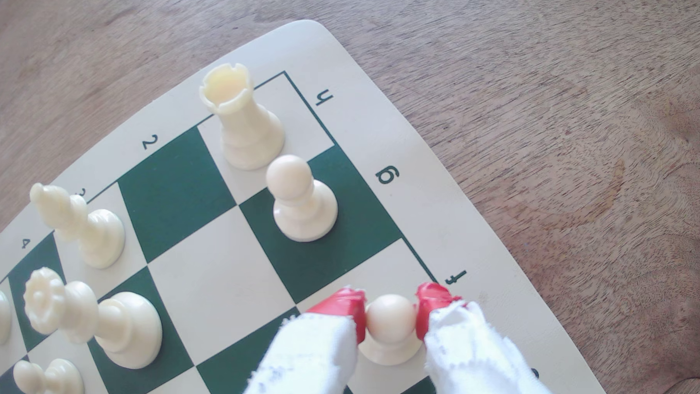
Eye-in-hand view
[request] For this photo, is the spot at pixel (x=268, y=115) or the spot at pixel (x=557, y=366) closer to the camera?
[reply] The spot at pixel (x=557, y=366).
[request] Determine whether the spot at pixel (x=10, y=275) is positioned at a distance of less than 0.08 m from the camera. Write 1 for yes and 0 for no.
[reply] 0
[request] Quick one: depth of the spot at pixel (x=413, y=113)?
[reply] Around 0.155 m.
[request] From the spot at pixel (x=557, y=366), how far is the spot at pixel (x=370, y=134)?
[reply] Around 0.093 m.
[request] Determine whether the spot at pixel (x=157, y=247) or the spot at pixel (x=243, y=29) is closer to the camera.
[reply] The spot at pixel (x=157, y=247).
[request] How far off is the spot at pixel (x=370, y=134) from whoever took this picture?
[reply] Around 0.152 m.
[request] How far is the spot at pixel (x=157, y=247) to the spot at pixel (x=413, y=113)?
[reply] Around 0.095 m.
